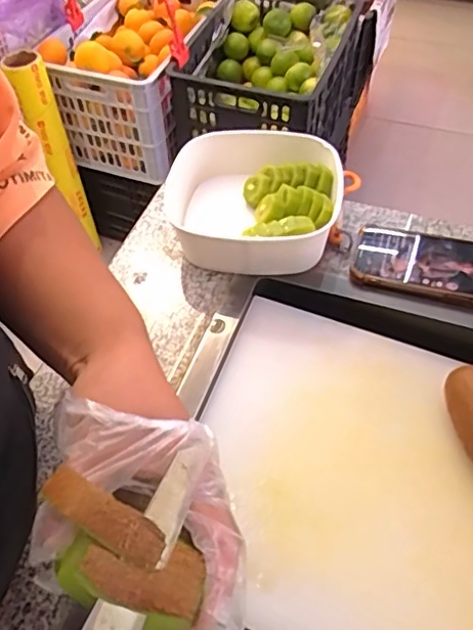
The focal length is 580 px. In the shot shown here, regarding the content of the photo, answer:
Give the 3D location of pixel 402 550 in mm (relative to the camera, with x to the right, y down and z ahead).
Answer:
(120, 172, 433)

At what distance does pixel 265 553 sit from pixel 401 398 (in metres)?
0.180

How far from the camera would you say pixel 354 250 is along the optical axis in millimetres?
588

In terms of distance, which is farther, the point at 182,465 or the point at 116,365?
the point at 116,365

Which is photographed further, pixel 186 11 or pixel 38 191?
pixel 186 11

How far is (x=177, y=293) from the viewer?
1.898 feet

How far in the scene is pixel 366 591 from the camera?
1.361 feet

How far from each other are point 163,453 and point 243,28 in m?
1.528

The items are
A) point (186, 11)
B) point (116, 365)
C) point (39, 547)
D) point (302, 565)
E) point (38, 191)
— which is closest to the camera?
point (39, 547)

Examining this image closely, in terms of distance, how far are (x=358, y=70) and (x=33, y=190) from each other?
1548 millimetres

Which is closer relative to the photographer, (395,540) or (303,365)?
(395,540)

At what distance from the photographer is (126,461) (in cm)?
27.0

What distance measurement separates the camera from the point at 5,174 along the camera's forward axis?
35.6 cm

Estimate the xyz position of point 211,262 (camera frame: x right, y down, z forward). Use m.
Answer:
(-0.026, -0.053, 0.570)

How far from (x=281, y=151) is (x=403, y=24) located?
2.084 m

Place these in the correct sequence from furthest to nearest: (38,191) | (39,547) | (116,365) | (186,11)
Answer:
(186,11) > (38,191) > (116,365) > (39,547)

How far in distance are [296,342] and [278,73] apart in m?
1.174

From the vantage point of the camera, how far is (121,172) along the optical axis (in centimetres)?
159.5

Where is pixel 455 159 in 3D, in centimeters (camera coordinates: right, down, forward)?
(72.3, -52.3, 195.7)

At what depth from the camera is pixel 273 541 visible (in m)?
0.428

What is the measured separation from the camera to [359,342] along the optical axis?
0.548m

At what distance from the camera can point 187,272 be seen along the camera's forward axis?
59.1 centimetres

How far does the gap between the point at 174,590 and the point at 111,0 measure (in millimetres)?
1712
